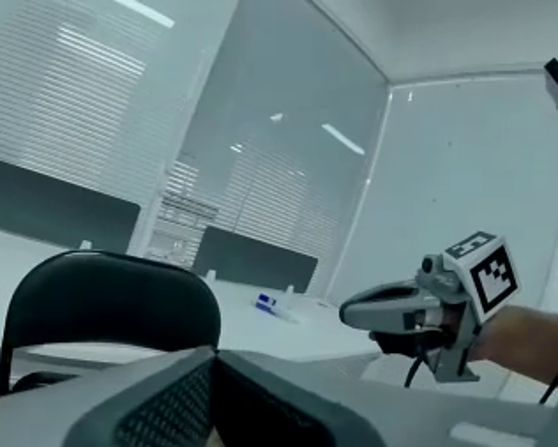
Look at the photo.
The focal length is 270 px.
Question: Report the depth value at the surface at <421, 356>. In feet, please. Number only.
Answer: 1.0

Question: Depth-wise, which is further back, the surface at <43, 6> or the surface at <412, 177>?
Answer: surface at <412, 177>

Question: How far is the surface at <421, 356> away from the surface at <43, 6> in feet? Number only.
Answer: 4.5

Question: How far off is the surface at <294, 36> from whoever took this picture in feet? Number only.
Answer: 4.1

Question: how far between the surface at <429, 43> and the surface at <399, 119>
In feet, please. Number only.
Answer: 2.0

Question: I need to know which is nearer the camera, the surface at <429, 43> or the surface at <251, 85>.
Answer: surface at <251, 85>

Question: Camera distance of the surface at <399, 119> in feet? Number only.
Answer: 5.6

